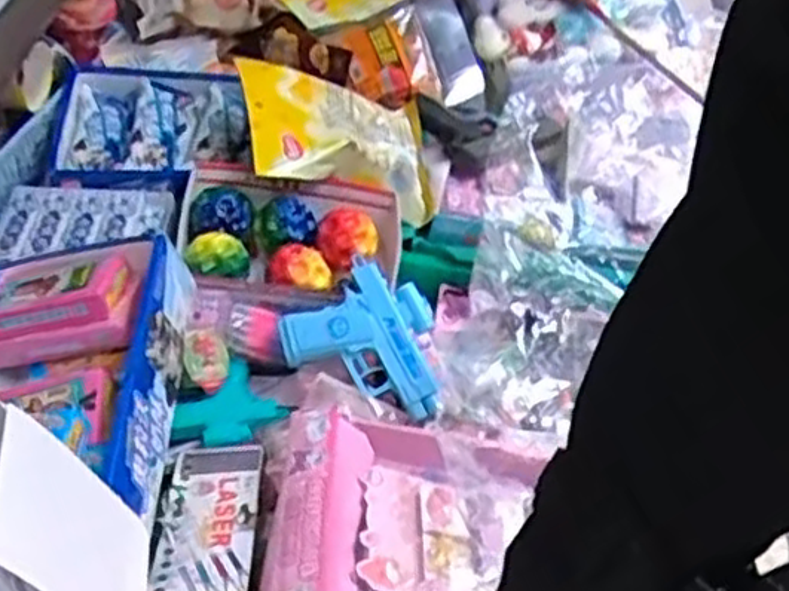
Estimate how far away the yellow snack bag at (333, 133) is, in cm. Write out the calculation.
Opposite edges: (236, 63), (427, 220)
Real size ~ 25.2 cm
Apparent size = sqrt((427 - 236)**2 + (220 - 63)**2) = 247 px
Focal length ~ 950 px
Depth = focal length * real size / apparent size = 950 * 25.2 / 247 = 96.9 cm
